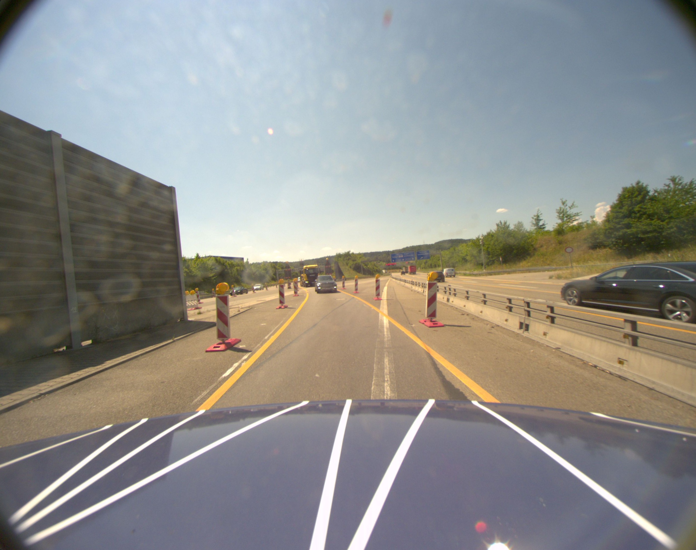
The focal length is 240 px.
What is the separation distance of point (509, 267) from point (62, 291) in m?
53.0

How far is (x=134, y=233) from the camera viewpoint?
28.3 feet

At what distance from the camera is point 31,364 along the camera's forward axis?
565 cm

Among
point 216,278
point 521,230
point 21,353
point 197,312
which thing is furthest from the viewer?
point 216,278

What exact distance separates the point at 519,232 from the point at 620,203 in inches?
692

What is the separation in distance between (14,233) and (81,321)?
2.49m

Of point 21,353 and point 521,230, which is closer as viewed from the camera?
point 21,353

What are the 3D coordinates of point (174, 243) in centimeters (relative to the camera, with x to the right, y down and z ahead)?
(-743, -145, 1041)

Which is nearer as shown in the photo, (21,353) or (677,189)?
(21,353)

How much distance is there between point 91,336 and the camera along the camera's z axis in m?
6.91

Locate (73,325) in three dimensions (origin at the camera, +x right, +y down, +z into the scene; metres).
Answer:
(-7.39, 1.28, 6.55)

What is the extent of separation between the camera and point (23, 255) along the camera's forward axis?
577cm

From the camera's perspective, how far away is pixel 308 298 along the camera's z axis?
19.6m

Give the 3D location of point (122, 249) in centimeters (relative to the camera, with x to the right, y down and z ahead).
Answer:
(-757, -94, 816)

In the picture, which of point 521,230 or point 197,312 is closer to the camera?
point 197,312

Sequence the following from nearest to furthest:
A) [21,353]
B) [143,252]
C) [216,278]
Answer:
[21,353]
[143,252]
[216,278]

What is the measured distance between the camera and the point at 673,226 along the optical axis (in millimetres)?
28684

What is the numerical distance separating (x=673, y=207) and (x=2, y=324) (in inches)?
2139

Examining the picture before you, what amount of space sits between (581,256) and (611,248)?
341 cm

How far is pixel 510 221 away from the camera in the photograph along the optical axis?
56.2 meters

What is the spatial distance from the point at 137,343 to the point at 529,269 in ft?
166

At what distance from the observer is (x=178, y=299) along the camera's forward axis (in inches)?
405

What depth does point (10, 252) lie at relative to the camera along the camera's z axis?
5.54m
